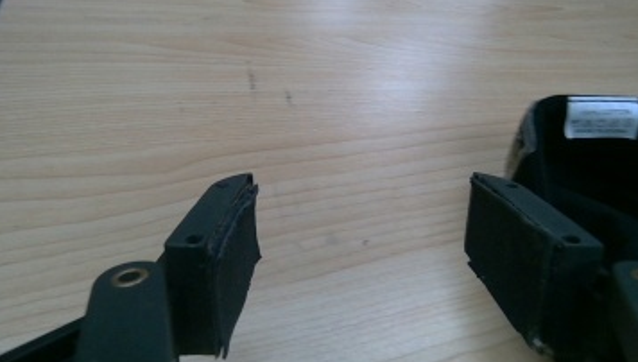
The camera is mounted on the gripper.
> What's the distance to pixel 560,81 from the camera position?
303 mm
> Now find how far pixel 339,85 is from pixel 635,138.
160 mm
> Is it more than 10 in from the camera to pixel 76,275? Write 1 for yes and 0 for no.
0
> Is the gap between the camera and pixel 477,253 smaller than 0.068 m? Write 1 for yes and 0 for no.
0
